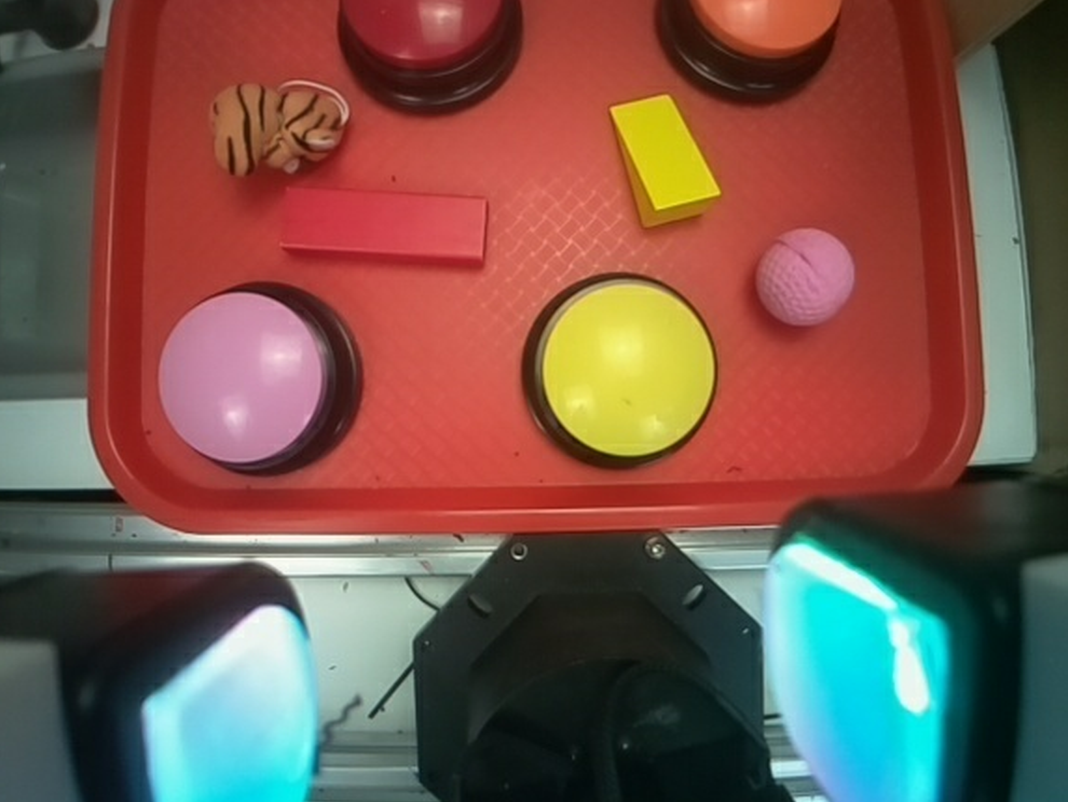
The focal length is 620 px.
Question: Depth of the yellow wedge from the viewer, in m? Tell me briefly.
Answer: About 0.275 m from the camera.

Question: Give me the width of the yellow wedge, please. I need it in m. Tell me briefly.
Answer: 0.033 m

